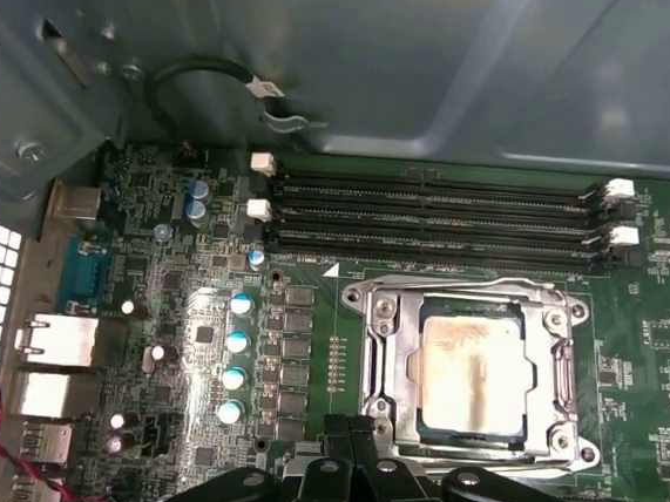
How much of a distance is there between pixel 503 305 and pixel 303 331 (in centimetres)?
8.2

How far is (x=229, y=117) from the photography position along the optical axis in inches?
7.24

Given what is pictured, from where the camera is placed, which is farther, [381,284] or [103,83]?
[381,284]

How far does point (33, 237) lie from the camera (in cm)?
15.9

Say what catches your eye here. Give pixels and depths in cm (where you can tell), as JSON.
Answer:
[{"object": "cpu cover", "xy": [385, 359], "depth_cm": 18.2}, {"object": "thin wire locking lever", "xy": [461, 285]}, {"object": "case wall", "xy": [414, 65], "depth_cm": 15.4}]

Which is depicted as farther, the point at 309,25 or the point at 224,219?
the point at 224,219

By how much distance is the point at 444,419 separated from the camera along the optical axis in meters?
0.175

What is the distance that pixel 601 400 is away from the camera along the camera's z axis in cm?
18.8

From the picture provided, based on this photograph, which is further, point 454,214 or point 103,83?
point 454,214

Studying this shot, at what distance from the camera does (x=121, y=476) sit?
161 mm

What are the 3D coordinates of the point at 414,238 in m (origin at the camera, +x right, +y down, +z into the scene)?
(0.034, -0.005, 0.199)

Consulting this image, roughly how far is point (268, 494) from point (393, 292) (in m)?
0.103

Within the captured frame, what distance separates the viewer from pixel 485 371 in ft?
0.592

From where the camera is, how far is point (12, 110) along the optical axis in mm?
119

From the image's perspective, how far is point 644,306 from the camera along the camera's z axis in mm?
199

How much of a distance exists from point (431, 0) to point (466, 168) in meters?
0.094

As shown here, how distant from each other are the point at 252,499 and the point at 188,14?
5.15 inches

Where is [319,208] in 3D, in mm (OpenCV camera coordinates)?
(-7, -18, 200)
